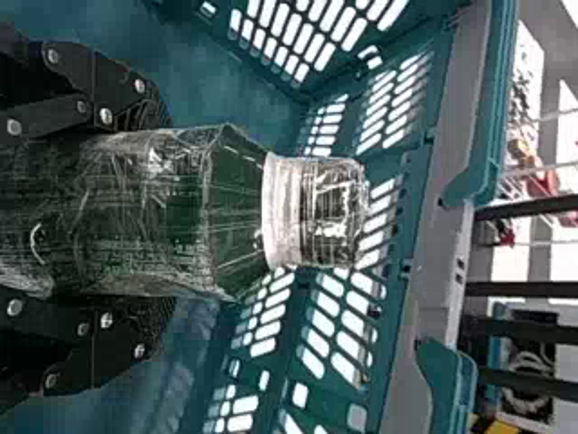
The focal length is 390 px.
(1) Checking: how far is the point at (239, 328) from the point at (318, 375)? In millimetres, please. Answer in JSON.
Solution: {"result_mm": 123}
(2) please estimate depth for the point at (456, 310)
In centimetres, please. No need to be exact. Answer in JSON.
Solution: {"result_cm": 20}
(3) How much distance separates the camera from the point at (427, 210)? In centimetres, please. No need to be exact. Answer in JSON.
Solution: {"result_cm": 23}
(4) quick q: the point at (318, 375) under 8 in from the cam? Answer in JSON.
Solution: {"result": false}
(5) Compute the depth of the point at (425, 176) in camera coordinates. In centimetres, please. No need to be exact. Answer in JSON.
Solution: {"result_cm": 25}
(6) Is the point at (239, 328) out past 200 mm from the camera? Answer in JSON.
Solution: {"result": true}
